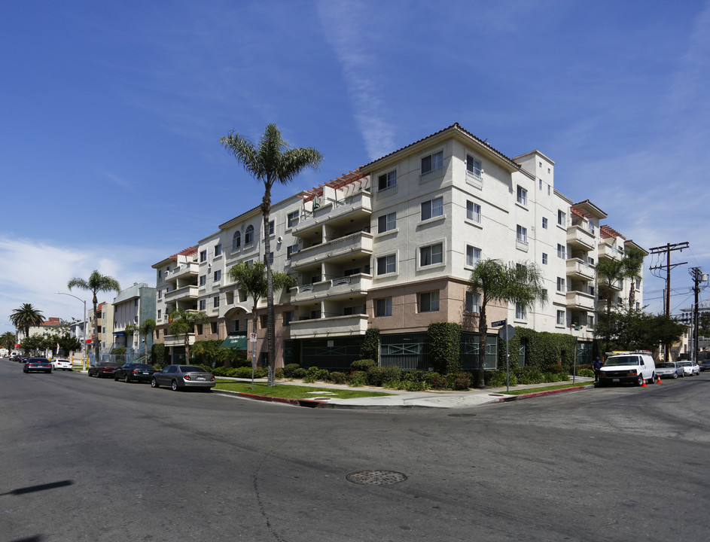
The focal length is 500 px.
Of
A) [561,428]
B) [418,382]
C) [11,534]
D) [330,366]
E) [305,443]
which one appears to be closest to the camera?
[11,534]

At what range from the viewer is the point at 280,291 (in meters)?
40.9

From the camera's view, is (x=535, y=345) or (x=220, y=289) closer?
(x=535, y=345)

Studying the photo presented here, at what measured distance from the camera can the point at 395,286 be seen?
3119cm

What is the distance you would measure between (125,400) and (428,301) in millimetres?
16892

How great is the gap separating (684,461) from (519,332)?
27.0 meters

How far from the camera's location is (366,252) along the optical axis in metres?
33.3

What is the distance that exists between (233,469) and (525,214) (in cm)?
3388

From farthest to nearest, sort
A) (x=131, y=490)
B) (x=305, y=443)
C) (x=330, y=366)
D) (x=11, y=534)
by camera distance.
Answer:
(x=330, y=366) → (x=305, y=443) → (x=131, y=490) → (x=11, y=534)

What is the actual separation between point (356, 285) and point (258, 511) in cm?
2752

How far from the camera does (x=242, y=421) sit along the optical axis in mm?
13719

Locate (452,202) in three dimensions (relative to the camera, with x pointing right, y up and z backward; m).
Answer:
(5.72, 3.98, -29.14)

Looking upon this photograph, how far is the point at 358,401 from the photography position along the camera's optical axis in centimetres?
2012

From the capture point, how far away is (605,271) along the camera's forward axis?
151 feet

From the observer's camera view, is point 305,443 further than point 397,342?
No

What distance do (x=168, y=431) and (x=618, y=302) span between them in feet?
173

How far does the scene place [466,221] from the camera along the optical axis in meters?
30.0

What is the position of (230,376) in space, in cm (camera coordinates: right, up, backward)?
(-1009, -854, -4028)

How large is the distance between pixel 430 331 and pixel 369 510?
904 inches

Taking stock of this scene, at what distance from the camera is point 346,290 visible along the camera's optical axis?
1330 inches

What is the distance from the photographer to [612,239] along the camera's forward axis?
54531 mm

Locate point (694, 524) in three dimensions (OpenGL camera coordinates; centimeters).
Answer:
(364, -271, -535)

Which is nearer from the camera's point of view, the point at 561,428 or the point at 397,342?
the point at 561,428
